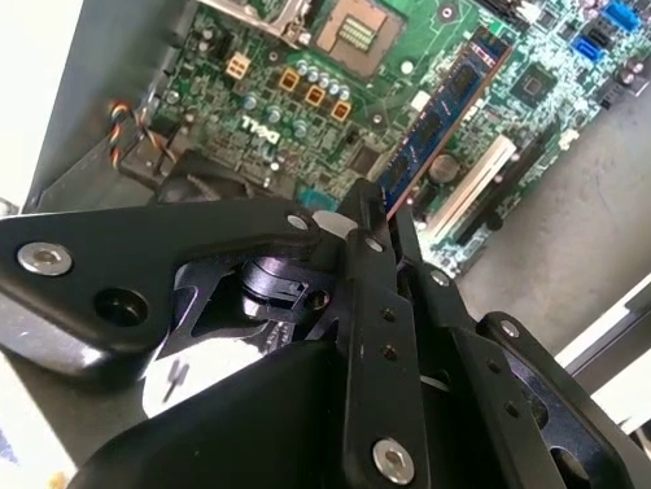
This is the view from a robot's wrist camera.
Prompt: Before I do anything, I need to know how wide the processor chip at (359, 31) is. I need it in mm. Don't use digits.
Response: Thirty-nine millimetres

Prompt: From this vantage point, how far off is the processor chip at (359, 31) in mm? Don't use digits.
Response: Three hundred three millimetres

